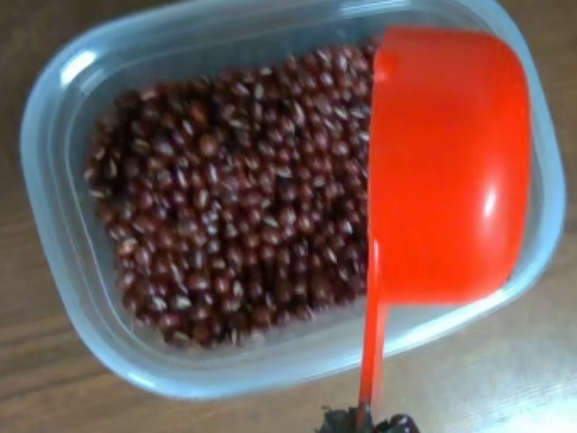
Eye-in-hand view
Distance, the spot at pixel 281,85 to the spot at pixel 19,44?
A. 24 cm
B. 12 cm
B
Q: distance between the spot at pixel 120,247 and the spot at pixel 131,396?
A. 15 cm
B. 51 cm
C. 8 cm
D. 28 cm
C
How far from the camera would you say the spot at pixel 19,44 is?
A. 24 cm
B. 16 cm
A
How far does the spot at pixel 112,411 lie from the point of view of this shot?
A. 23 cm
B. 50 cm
A
